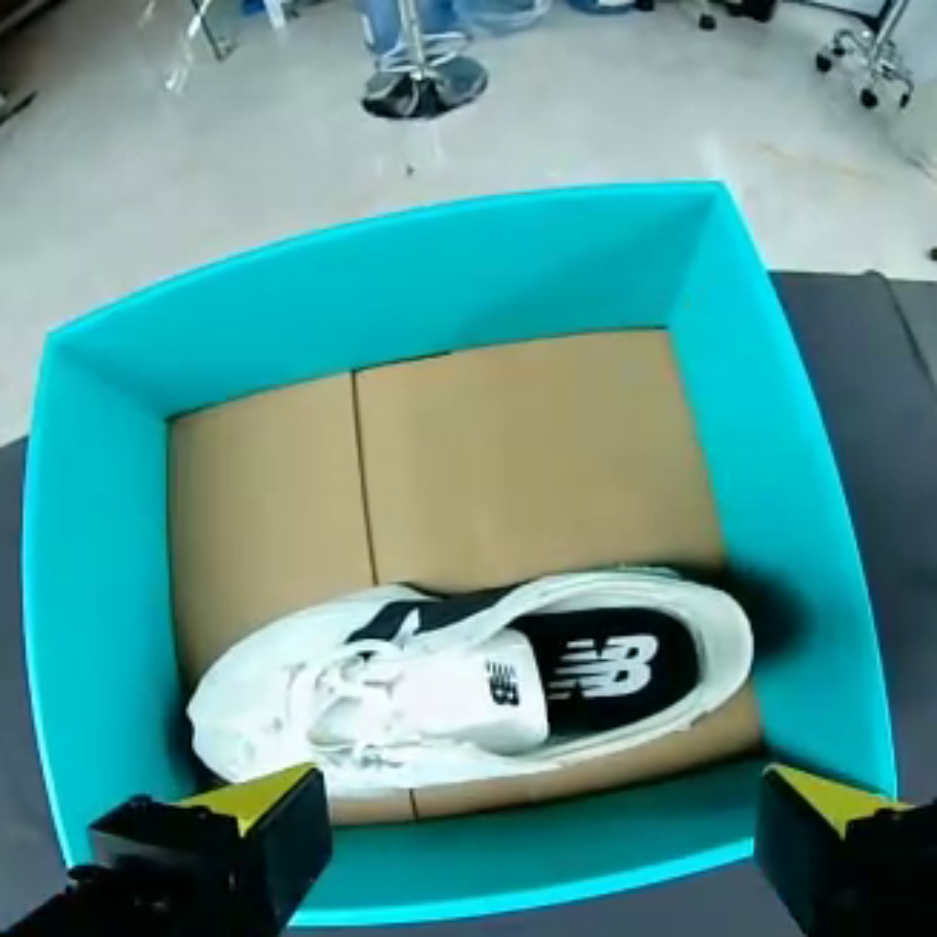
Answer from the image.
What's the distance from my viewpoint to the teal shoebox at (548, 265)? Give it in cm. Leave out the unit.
29.5
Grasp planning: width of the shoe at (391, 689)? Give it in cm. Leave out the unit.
8.2
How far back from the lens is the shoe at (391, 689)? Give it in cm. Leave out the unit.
25.7
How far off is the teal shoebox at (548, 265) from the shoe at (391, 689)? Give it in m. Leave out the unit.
0.228
